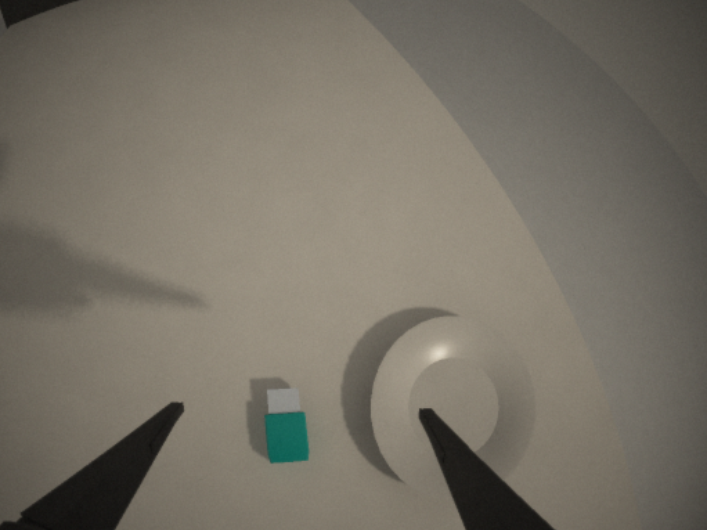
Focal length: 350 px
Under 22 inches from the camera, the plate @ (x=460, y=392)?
Yes.

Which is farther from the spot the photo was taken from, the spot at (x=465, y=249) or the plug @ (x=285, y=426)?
spot at (x=465, y=249)

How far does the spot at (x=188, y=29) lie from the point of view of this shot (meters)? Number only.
0.442

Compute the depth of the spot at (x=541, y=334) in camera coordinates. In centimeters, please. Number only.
30.0

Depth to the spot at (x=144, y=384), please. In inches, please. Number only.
8.4

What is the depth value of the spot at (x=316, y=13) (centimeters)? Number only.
52.9

